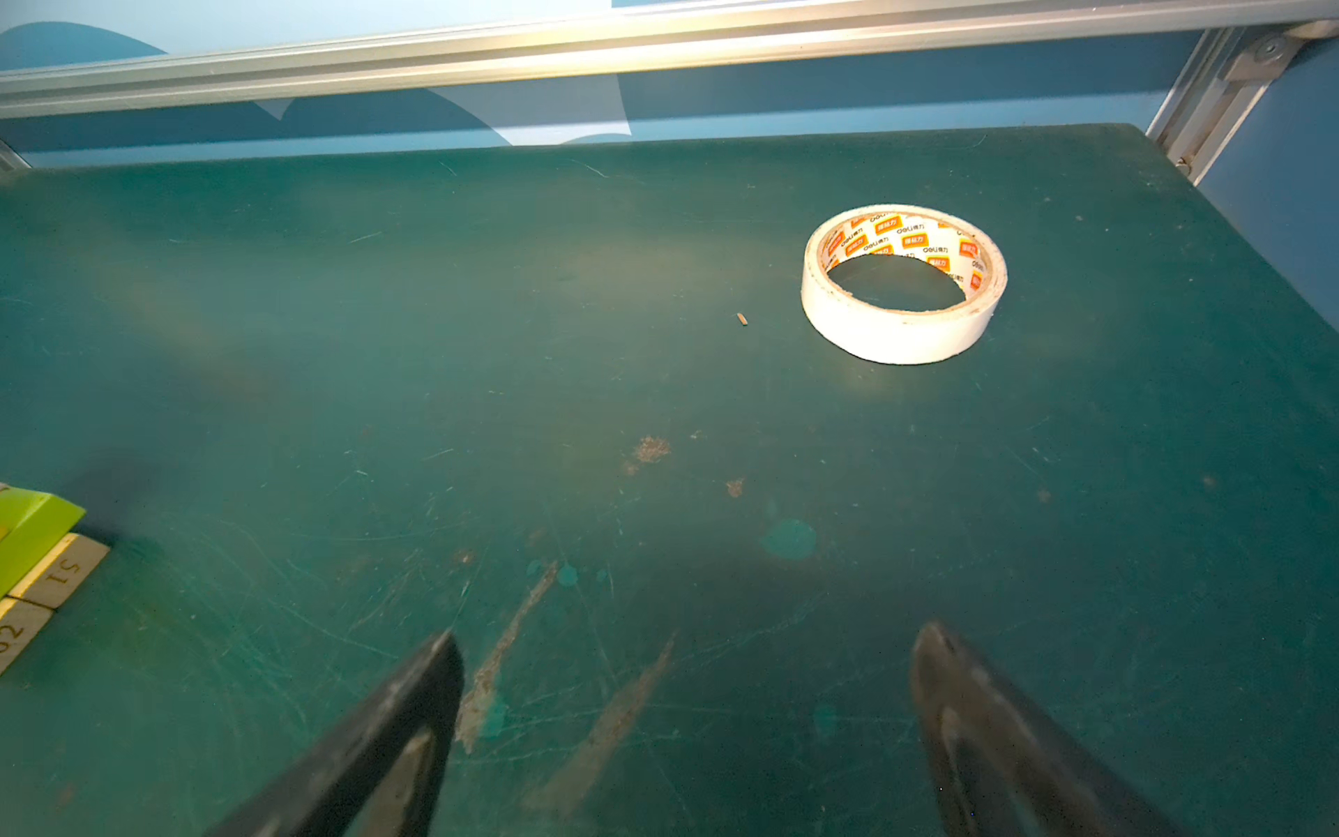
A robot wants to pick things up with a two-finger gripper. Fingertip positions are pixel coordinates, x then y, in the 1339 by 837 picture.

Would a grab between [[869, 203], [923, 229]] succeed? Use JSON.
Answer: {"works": false, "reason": "misses"}

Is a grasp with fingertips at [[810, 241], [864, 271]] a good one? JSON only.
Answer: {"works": true}

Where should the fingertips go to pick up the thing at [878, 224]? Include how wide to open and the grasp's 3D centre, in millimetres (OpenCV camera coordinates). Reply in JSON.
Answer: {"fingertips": [[786, 268], [847, 280]], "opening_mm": 34, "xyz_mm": [78, -57, 261]}

